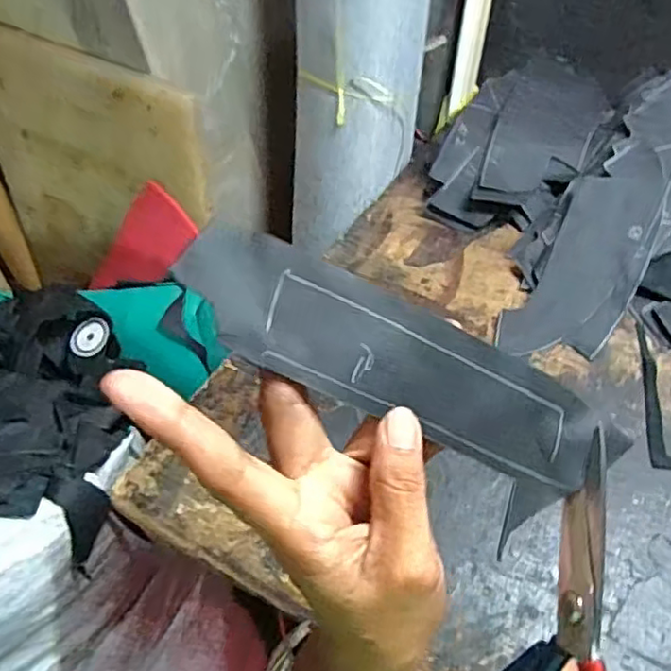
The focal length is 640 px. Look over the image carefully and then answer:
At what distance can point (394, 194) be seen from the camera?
635 mm

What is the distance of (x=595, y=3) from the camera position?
70.7 cm

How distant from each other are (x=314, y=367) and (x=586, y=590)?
141 millimetres

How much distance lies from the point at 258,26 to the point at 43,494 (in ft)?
1.667

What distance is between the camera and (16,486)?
53.4 centimetres

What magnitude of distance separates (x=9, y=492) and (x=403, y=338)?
0.420 meters

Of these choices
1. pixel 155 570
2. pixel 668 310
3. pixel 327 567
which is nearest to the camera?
pixel 327 567

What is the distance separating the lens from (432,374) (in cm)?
24.4

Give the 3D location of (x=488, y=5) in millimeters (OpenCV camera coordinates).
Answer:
(165, -341, 680)

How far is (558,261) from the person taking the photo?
52.0 centimetres

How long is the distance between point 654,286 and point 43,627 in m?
0.602

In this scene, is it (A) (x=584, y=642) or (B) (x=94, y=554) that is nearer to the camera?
(A) (x=584, y=642)

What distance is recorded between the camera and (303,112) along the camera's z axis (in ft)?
2.216

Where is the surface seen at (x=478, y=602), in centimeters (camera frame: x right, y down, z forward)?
(9.1, 16.7, 37.6)

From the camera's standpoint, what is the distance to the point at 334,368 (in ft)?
0.775

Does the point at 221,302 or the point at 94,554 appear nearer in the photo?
the point at 221,302

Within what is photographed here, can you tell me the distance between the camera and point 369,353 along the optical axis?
238mm

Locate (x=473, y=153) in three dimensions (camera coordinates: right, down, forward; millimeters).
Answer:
(131, -164, 589)

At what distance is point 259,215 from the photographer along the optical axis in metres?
0.798

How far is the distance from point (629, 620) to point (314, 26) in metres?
0.558

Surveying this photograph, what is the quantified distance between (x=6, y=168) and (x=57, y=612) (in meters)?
0.517

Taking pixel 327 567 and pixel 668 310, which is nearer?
pixel 327 567

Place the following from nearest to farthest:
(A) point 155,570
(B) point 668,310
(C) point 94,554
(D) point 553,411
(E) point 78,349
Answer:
1. (D) point 553,411
2. (B) point 668,310
3. (C) point 94,554
4. (E) point 78,349
5. (A) point 155,570
